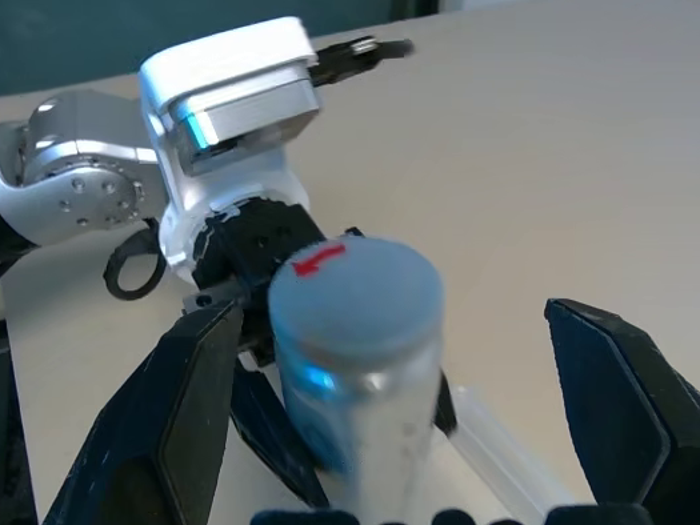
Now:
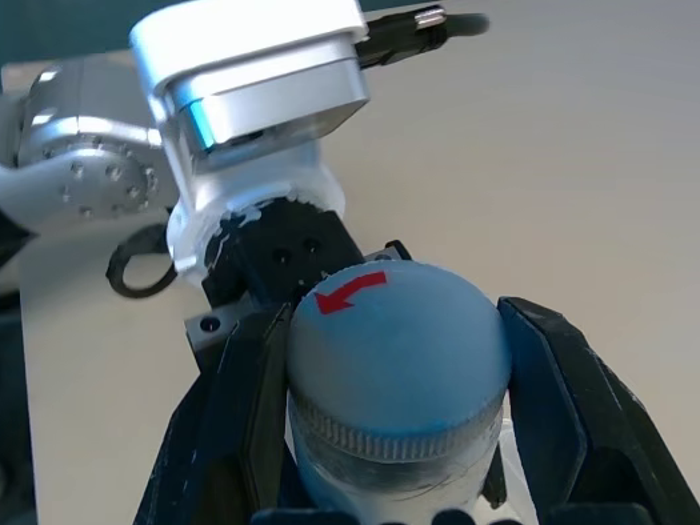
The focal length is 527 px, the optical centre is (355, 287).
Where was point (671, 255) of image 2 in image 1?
[605, 237]
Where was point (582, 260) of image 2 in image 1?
[528, 246]
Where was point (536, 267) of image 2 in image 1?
[488, 254]
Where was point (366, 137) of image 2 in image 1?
[328, 150]
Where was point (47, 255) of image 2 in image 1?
[37, 269]
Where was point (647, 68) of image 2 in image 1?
[578, 79]
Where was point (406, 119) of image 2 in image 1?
[364, 132]
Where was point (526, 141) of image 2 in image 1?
[473, 147]
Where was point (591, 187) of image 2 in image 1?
[533, 183]
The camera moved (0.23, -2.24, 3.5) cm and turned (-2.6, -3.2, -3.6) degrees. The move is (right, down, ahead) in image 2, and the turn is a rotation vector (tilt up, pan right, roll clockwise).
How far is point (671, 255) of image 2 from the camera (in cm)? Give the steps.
Same point in image 1: (605, 237)
Lens distortion: small
With the camera's turn undone = (605, 237) rotated by (2.6, 3.2, 3.6) degrees = (647, 228)
Parallax in y = 228 − 255 = -27 px
Pixels from centre = 228 − 287 = -59 px
Depth = (focal length × move down − pixels from centre × move ahead) ÷ parallax = (527 × (-2.24) − (-59) × 3.5) ÷ (-27) = (-1180.48 − (-206.5)) ÷ (-27) = -973.98 ÷ (-27) = 36.1 cm
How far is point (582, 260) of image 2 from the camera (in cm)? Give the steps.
Same point in image 1: (528, 246)
Lens distortion: small
With the camera's turn undone = (528, 246) rotated by (2.6, 3.2, 3.6) degrees = (565, 233)
Parallax in y = 233 − 260 = -27 px
Pixels from centre = 233 − 287 = -54 px
Depth = (focal length × move down − pixels from centre × move ahead) ÷ parallax = (527 × (-2.24) − (-54) × 3.5) ÷ (-27) = (-1180.48 − (-189)) ÷ (-27) = -991.48 ÷ (-27) = 36.7 cm
